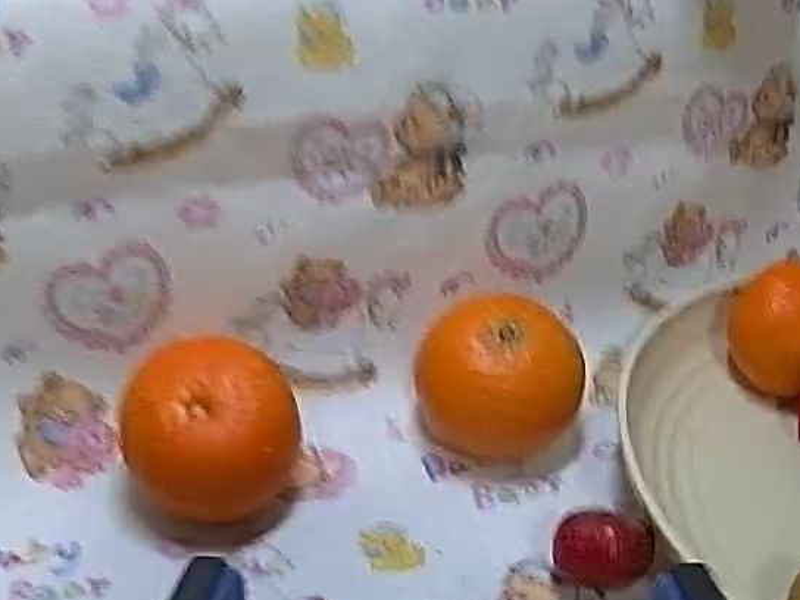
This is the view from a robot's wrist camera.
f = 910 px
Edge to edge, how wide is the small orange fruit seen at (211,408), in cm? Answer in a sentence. A grasp on the small orange fruit seen at (211,408) requires a jaw opening of about 4.8 cm.
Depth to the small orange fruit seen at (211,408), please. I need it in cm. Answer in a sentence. Relative to the camera, the small orange fruit seen at (211,408) sits at a depth of 22.6 cm.
